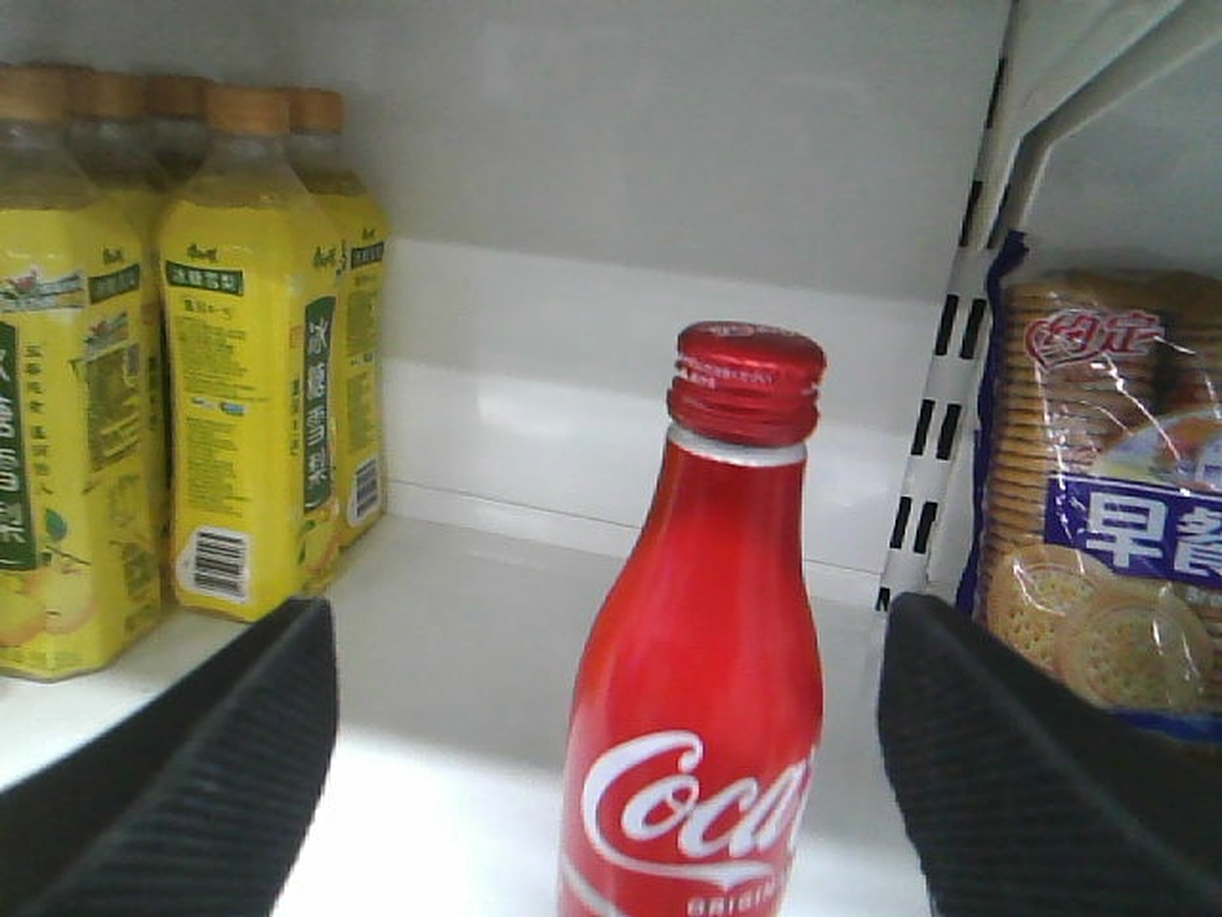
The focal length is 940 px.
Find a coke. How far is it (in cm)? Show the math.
Position in the image: (697, 692)
Edges: (600, 614), (814, 636)
Span in pixels = sqrt((814 - 600)**2 + (636 - 614)**2) = 215 px
True span ~ 4.3 cm
Distance = focal length * true span / span in pixels = 940 * 4.3 / 215 = 18.8 cm
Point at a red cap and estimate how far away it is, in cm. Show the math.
Position in the image: (745, 386)
Edges: (679, 374), (815, 393)
Span in pixels = sqrt((815 - 679)**2 + (393 - 374)**2) = 137 px
True span ~ 2.4 cm
Distance = focal length * true span / span in pixels = 940 * 2.4 / 137 = 16.5 cm
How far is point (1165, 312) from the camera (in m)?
0.343
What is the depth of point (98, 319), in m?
0.328
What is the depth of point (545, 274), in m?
0.456
